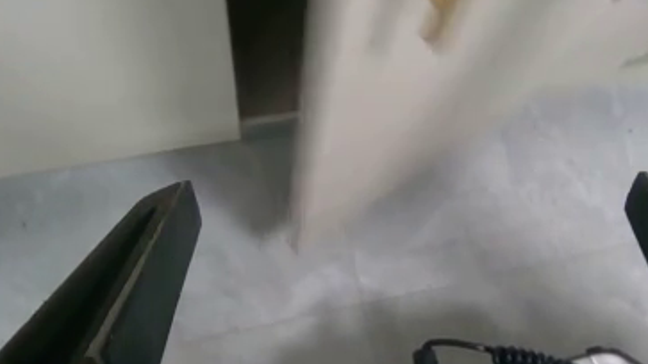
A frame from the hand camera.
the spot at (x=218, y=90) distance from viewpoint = 593 mm
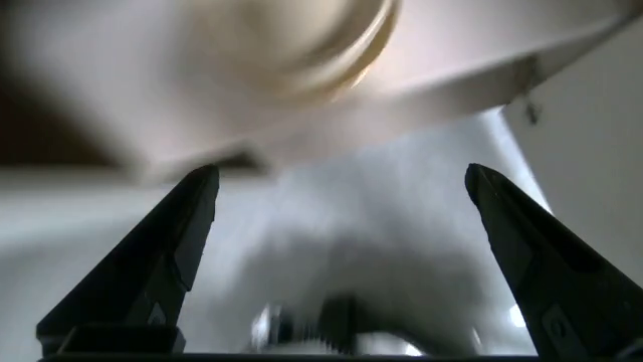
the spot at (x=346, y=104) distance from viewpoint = 283 mm
